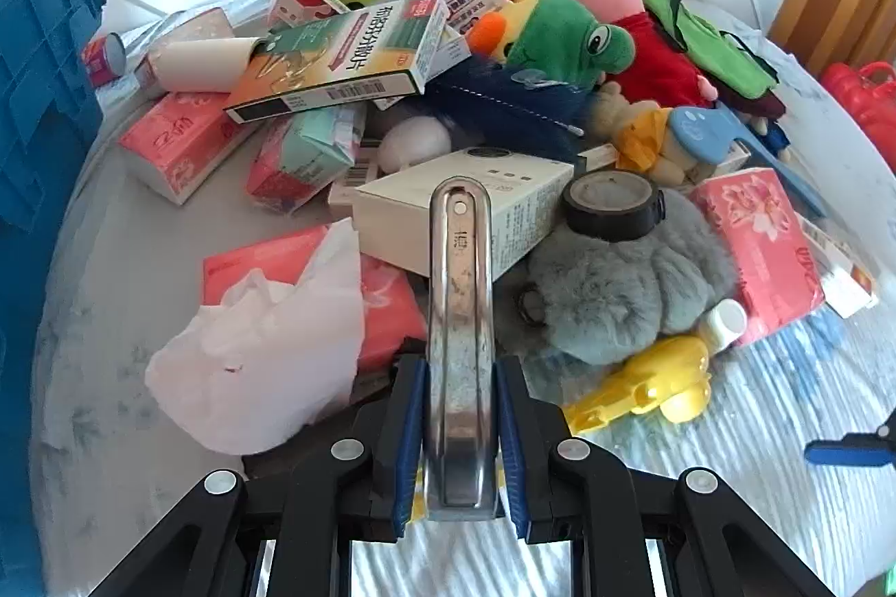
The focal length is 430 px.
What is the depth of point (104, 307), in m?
0.24
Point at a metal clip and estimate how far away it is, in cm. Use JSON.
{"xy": [460, 435], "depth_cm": 10.5}
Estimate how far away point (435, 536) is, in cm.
19.2
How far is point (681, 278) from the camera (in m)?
0.21
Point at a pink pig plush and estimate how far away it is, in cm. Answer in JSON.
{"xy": [662, 75], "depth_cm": 29.6}
